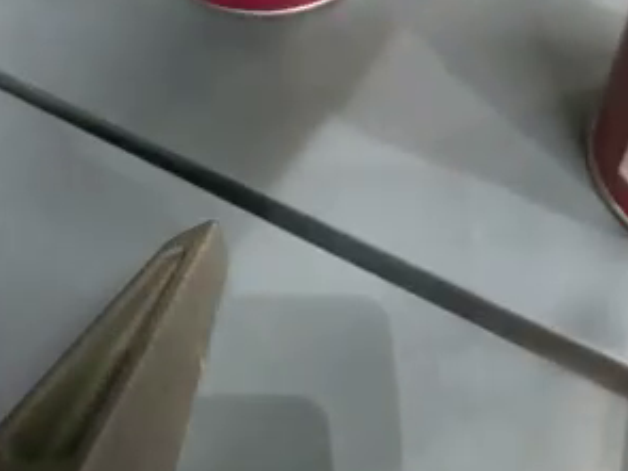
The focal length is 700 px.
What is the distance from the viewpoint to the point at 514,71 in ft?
0.62

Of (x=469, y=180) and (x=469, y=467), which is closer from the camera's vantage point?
(x=469, y=467)

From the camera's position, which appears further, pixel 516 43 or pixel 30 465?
pixel 516 43

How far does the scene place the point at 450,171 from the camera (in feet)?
0.57

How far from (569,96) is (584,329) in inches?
2.69

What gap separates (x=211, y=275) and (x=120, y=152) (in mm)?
83

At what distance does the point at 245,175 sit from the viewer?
0.601 feet

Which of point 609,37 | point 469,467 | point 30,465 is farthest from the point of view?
point 609,37

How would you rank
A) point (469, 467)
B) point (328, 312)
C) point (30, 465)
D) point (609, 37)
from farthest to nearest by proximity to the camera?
1. point (609, 37)
2. point (328, 312)
3. point (469, 467)
4. point (30, 465)

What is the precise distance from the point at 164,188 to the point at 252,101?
1.31 inches

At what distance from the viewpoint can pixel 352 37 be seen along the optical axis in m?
0.20

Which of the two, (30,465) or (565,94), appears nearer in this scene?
(30,465)

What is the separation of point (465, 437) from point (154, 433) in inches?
2.64

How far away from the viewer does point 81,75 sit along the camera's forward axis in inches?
8.23

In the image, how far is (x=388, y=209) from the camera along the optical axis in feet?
0.56

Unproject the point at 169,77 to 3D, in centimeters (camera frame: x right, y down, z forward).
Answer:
(-3.8, -4.2, 20.4)

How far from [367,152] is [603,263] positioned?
0.214ft

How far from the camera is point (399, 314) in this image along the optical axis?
0.16 metres

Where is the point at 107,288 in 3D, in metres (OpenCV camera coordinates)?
(-0.046, 0.013, 0.172)

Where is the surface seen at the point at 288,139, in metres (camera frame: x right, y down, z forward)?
(-0.006, -0.024, 0.187)

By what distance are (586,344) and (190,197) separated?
101 mm

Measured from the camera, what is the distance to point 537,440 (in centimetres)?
13.6

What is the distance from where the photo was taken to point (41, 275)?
17.7cm
